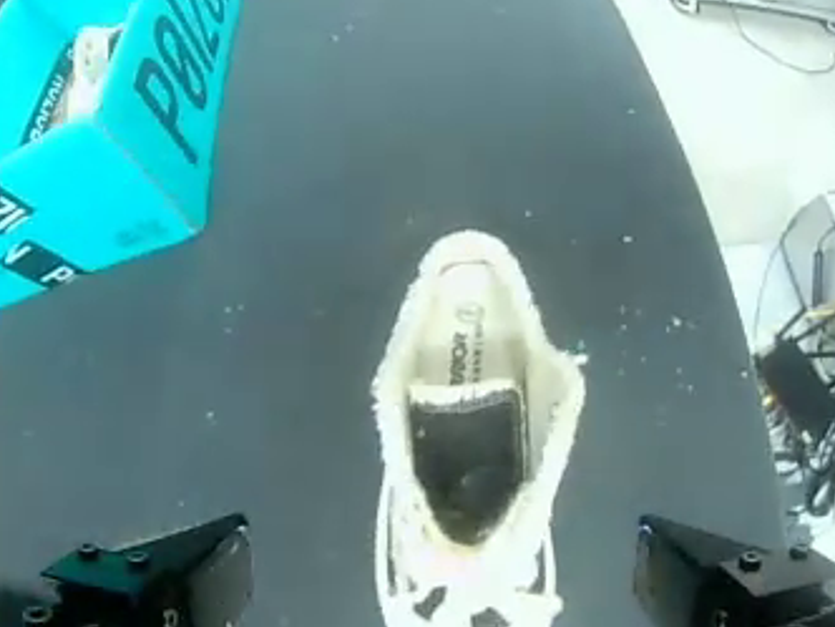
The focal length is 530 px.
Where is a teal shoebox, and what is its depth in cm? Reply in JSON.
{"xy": [18, 200], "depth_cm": 27.7}
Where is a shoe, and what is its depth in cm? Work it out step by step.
Position in the image: (479, 399)
Edge pixels: (383, 464), (564, 464)
Apparent span = 564 − 383 = 181 px
Actual span ≈ 7.7 cm
Distance = focal length × actual span ÷ apparent span = 530 × 7.7 ÷ 181 = 22.5 cm
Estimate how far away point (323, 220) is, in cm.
37.9
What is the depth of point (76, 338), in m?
0.37
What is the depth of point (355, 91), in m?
0.42
